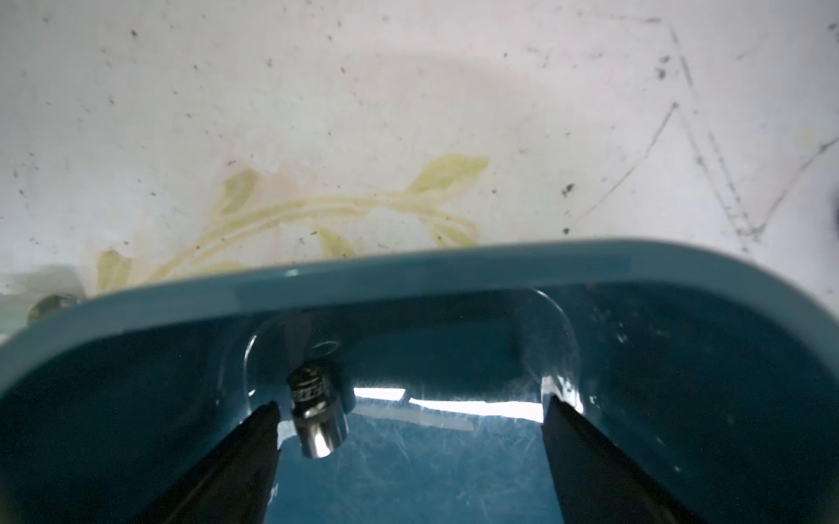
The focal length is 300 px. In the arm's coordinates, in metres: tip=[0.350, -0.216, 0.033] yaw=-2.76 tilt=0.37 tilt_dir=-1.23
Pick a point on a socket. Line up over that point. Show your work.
Socket: at (318, 417)
Where the gripper would land: (413, 390)
Gap right in the image ≈ -0.035 m
Gap up in the image ≈ -0.006 m
Image right, in the arm's axes = (cos(yaw), sin(yaw)) = (cos(-2.76), sin(-2.76)) = (-0.928, -0.372)
Image up, in the arm's axes = (-sin(yaw), cos(yaw)) = (0.372, -0.928)
Move = gap right × image right + gap up × image up = -0.035 × (-0.928, -0.372) + (-0.006) × (0.372, -0.928) = (0.030, 0.019) m
Target = tip + move = (0.350, -0.216) + (0.030, 0.019) = (0.380, -0.197) m
Length of the move = √(0.030² + 0.019²) = 0.036 m
Already lined up (within 0.02 m)? 0.036 ≥ 0.02, so no
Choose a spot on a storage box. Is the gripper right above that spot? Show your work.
Storage box: at (408, 267)
Where the gripper would land: (413, 390)
Gap right in the image ≈ -0.002 m
Gap up in the image ≈ 0.054 m
Image right, in the arm's axes = (cos(yaw), sin(yaw)) = (cos(-2.76), sin(-2.76)) = (-0.928, -0.372)
Image up, in the arm's axes = (-sin(yaw), cos(yaw)) = (0.372, -0.928)
Move = gap right × image right + gap up × image up = -0.002 × (-0.928, -0.372) + 0.054 × (0.372, -0.928) = (0.022, -0.049) m
Target = tip + move = (0.350, -0.216) + (0.022, -0.049) = (0.372, -0.265) m
Length of the move = √(0.022² + (-0.049)²) = 0.054 m
Lined up (within 0.02 m)? 0.054 ≥ 0.02, so no
